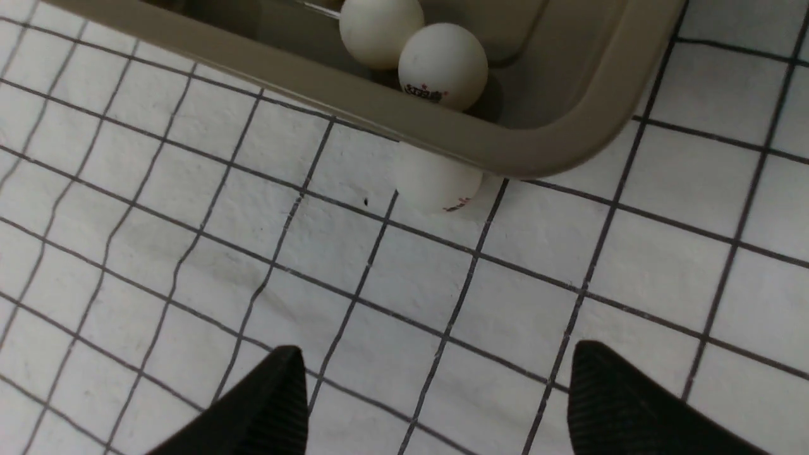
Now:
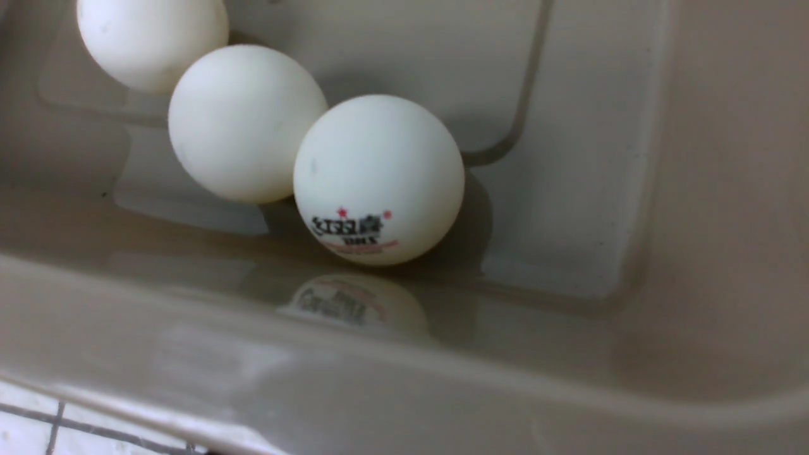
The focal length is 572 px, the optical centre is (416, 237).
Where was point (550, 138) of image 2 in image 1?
[527, 65]
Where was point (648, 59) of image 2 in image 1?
[594, 29]
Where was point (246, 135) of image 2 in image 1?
[362, 29]
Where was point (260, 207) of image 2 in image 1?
[357, 72]
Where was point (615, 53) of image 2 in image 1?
[577, 22]
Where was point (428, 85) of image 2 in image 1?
[468, 19]
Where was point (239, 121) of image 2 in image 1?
[361, 20]
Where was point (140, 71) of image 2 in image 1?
out of view
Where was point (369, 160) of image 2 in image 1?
[422, 54]
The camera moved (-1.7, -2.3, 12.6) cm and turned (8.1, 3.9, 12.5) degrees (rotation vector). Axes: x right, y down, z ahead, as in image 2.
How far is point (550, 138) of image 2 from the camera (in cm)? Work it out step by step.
Match in image 1: (527, 65)
Lens distortion: small
Corrected for the turn = (527, 65) rotated by (-8.1, -3.9, -12.5) degrees = (455, 136)
Parallax in x = 455 - 550 = -95 px
Pixels from centre = 455 - 416 = 39 px
Depth = (focal length * move right - pixels from centre * move ahead) / parallax = (572 * (-1.7) - 39 * 12.6) / (-95) = (-972.4 - 491.4) / (-95) = -1463.8 / (-95) = 15.4 cm
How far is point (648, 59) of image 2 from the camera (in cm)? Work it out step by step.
Match in image 1: (594, 29)
Lens distortion: small
Corrected for the turn = (594, 29) rotated by (-8.1, -3.9, -12.5) degrees = (508, 92)
Parallax in x = 508 - 648 = -140 px
Pixels from centre = 508 - 416 = 92 px
Depth = (focal length * move right - pixels from centre * move ahead) / parallax = (572 * (-1.7) - 92 * 12.6) / (-140) = (-972.4 - 1159.2) / (-140) = -2131.6 / (-140) = 15.2 cm
